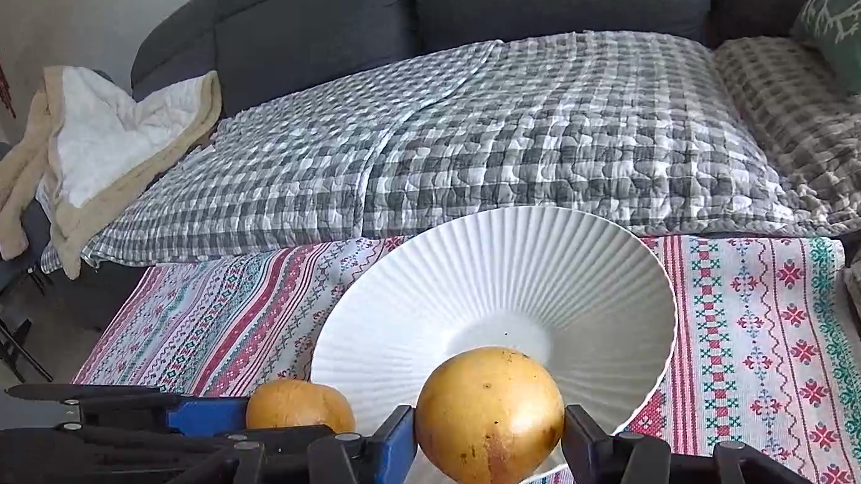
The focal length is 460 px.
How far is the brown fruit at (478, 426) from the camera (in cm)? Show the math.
Actual span ≈ 4.3 cm
Edge pixels: (441, 471), (534, 361)
Apparent span = √((534 - 441)² + (471 - 361)²) = 144 px
Distance = focal length · actual span / apparent span = 460 · 4.3 / 144 = 13.7 cm
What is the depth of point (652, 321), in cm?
23.2
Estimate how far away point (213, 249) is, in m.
0.488
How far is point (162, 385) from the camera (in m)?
0.351
